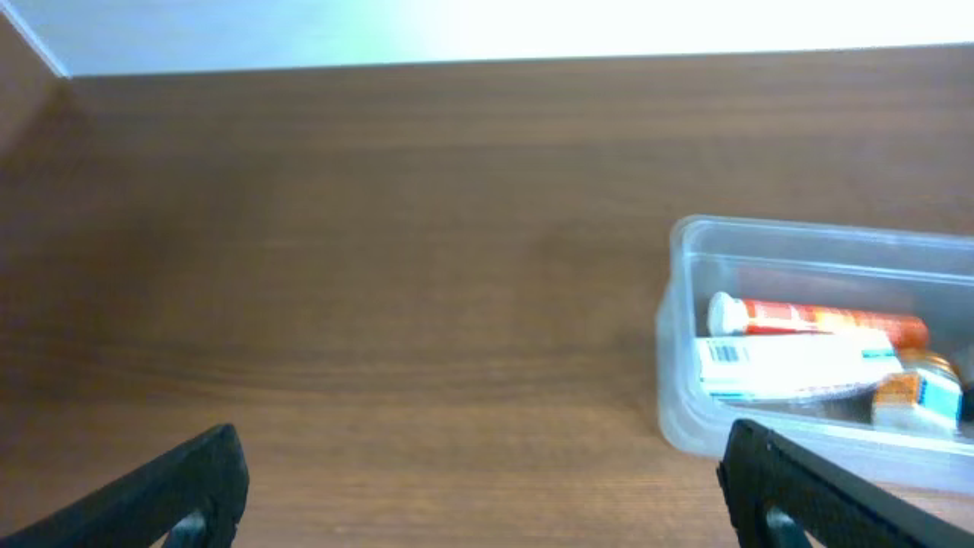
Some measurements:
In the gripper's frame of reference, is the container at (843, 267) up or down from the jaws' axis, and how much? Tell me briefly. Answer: The gripper should go 2.4 in down.
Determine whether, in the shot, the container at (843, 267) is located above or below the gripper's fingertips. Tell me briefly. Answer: The container at (843, 267) appears above the gripper's fingertips in the shot.
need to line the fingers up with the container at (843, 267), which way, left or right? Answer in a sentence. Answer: Relative to the gripper, the container at (843, 267) is on the right.
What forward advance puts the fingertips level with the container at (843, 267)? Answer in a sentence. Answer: The gripper's remaining advance to be level with the container at (843, 267) is 8.5 in.
